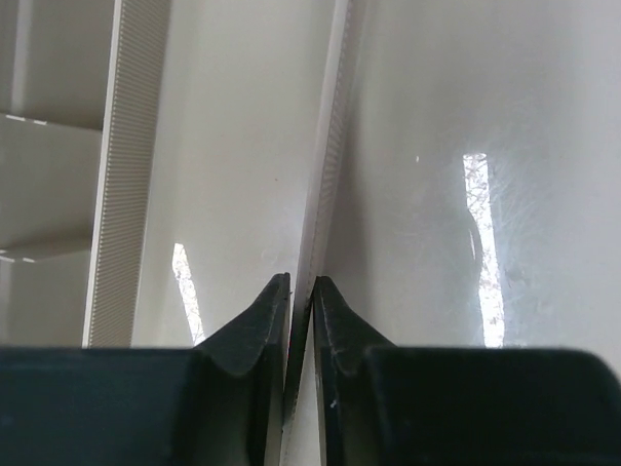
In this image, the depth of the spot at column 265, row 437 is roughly 2.7 inches.
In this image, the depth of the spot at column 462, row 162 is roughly 6.3 inches.
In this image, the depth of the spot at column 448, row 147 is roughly 6.4 inches.
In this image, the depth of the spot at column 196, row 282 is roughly 7.9 inches.
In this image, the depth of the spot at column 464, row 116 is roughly 6.3 inches.
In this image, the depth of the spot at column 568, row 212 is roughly 6.0 inches.
